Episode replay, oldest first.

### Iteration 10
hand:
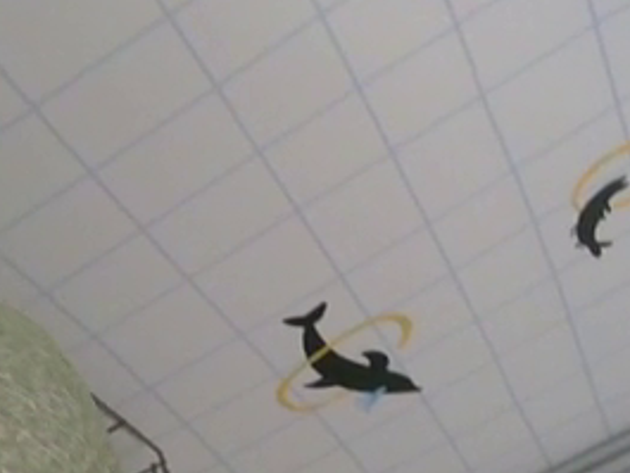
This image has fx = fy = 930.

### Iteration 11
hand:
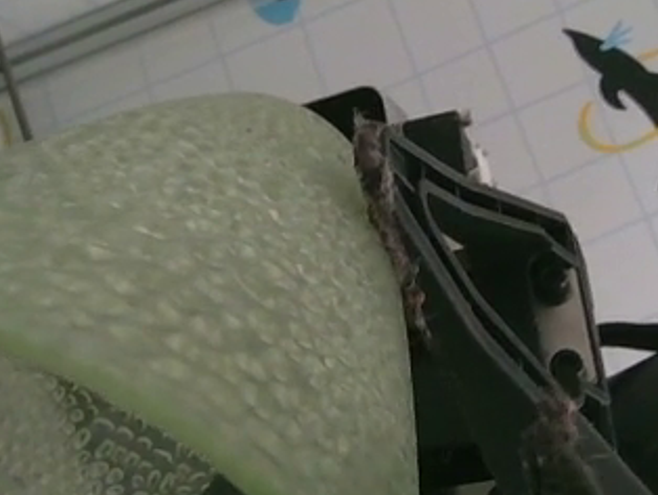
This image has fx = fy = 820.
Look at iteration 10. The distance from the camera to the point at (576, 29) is 65.0 cm.

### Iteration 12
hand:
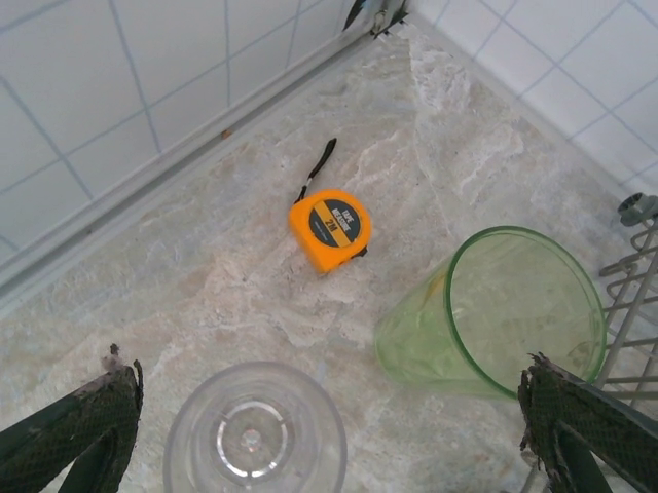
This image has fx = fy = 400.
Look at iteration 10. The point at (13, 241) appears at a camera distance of 58.9 cm.
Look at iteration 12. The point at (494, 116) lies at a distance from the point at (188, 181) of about 31.5 cm.
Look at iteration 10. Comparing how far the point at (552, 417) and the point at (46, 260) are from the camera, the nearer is the point at (46, 260).
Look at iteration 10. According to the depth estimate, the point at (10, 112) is 53.2 cm from the camera.
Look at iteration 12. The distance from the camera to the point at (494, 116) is 42.0 cm.
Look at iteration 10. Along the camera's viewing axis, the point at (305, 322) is 74.1 cm out.
